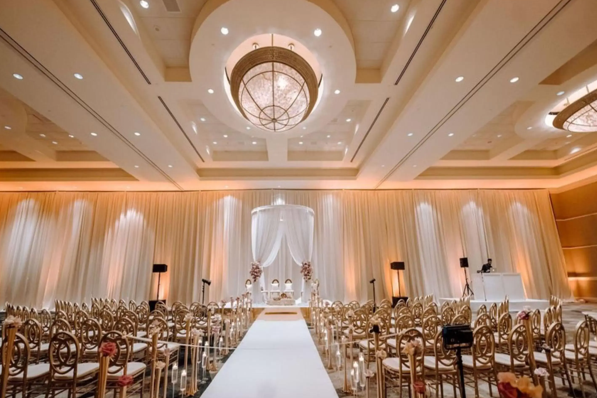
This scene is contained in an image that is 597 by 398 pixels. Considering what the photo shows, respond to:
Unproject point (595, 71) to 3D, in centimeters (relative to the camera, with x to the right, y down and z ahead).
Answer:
(573, -246, 555)

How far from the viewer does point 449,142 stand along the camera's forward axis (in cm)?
816

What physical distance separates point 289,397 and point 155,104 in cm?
648

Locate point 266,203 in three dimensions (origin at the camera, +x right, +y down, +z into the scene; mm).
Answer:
(-1345, 190, 12378)

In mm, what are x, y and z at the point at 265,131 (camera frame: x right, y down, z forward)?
(-882, -1790, 7758)

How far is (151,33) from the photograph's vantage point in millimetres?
5164

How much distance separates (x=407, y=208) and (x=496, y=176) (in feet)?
11.5

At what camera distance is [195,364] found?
12.3 feet

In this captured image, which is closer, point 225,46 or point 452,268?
point 225,46

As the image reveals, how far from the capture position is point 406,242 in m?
12.1

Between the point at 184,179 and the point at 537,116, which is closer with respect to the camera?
the point at 537,116

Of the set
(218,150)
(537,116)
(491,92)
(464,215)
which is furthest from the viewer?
(464,215)

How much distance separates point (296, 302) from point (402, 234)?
5248 millimetres

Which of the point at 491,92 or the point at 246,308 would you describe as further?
the point at 246,308

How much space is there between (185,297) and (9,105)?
7900 millimetres

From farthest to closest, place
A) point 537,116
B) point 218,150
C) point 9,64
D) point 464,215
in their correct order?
1. point 464,215
2. point 218,150
3. point 537,116
4. point 9,64

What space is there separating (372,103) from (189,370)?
6.46 m

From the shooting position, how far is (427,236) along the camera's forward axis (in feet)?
39.8

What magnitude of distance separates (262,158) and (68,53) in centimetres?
628

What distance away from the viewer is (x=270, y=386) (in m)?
3.36

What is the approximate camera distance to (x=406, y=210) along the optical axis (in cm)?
1246

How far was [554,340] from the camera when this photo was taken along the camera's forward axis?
150 inches

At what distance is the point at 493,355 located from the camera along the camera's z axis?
3.32m
